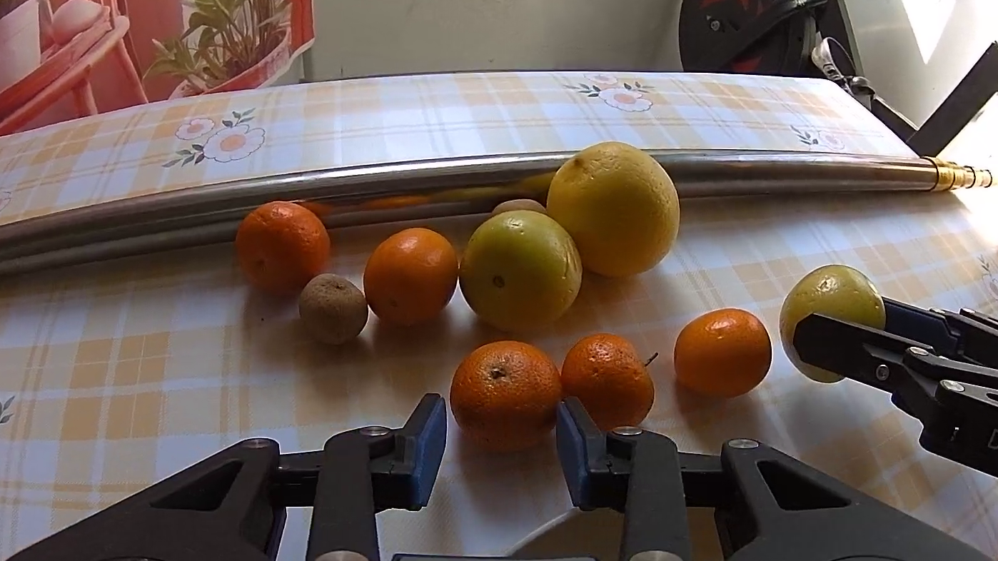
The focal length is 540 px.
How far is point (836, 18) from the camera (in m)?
0.795
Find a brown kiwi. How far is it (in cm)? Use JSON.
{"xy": [332, 307], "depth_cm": 18.6}
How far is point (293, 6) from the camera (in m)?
0.887
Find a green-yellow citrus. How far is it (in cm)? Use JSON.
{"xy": [521, 270], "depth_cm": 18.8}
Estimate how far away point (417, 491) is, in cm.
9.9
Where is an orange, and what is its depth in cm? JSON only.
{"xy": [505, 393], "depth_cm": 16.2}
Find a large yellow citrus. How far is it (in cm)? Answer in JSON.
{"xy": [614, 208], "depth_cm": 20.2}
